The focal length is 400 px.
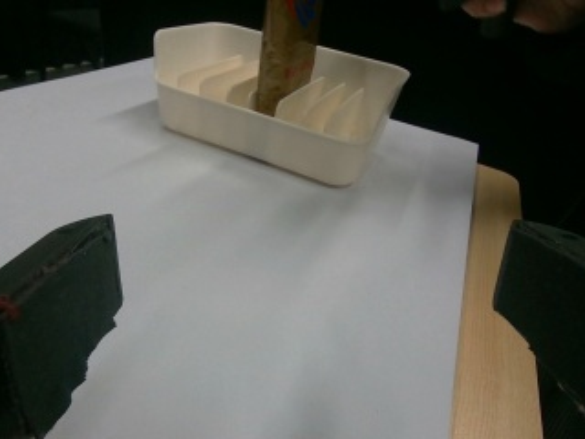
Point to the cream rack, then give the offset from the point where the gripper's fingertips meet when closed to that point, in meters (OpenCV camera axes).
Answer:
(286, 138), offset (-0.009, -0.080, 0.239)

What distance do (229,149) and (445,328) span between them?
251 millimetres

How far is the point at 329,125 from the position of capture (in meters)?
0.357

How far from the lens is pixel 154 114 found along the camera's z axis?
44.1cm

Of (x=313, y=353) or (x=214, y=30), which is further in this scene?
(x=214, y=30)

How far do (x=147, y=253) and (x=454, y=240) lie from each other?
0.244m

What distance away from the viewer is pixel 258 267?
0.859 ft

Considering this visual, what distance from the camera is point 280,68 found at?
366mm

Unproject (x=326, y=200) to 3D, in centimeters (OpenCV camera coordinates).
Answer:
(2.9, -1.7, 35.2)

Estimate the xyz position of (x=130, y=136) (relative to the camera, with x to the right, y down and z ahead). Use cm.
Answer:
(-16.1, -8.3, 38.5)

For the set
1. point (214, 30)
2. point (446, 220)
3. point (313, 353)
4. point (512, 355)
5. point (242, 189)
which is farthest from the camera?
point (214, 30)

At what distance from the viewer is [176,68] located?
1.330 ft

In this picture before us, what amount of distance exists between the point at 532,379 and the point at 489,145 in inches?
18.44

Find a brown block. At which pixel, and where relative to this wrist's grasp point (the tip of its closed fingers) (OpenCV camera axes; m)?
[286,55], offset (-0.009, -0.156, 0.246)

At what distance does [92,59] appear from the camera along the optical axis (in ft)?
8.015

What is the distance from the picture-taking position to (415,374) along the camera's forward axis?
21.6cm

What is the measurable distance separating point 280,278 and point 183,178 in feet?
0.453

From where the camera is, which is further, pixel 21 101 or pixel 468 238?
pixel 21 101

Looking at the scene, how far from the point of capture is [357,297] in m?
0.257
